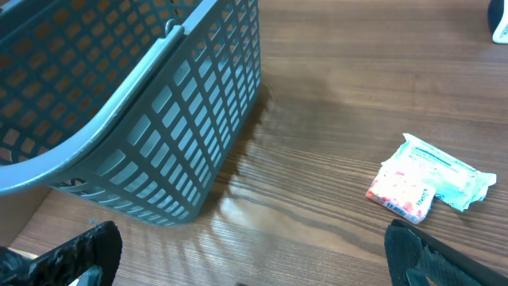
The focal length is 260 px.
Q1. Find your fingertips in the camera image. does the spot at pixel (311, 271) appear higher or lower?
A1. In the camera image, the spot at pixel (311, 271) appears lower than the fingertips.

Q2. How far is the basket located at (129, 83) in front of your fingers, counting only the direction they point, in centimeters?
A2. That'd be 11.1 cm.

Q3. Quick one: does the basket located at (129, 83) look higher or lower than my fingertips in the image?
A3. In the image, the basket located at (129, 83) appears higher than the fingertips.

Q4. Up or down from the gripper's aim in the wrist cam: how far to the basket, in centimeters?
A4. About 3.0 cm up.

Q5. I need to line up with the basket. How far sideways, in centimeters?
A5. 8.8 cm to the left to line up with the basket.

